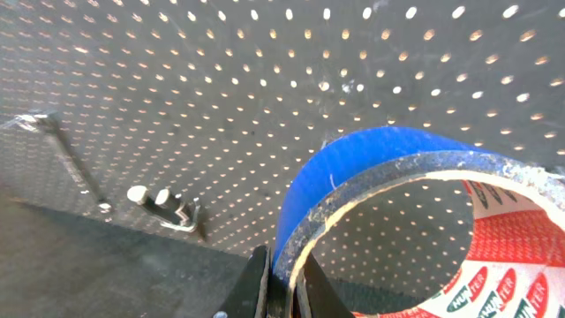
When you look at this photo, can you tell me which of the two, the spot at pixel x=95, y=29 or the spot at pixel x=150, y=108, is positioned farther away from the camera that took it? The spot at pixel x=150, y=108.
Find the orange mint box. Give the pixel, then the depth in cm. Not found.
